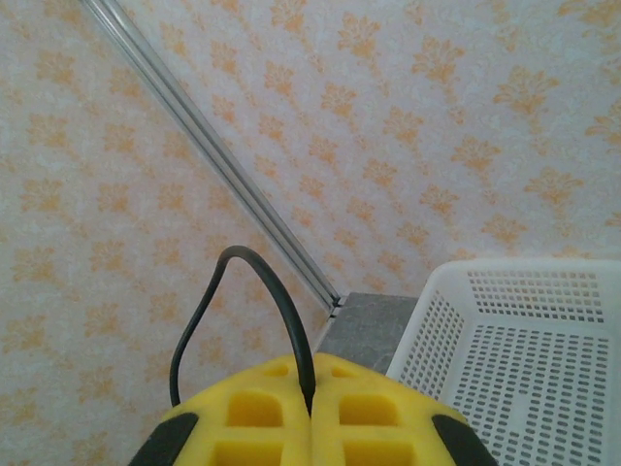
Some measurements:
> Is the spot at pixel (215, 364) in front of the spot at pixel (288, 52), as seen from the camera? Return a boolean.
false
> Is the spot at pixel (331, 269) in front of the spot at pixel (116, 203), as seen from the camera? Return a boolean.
false
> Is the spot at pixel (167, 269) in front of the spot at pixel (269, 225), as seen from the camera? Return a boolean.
true
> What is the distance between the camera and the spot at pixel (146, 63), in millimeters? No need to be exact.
615 mm
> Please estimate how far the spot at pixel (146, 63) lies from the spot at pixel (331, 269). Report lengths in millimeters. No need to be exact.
520 mm
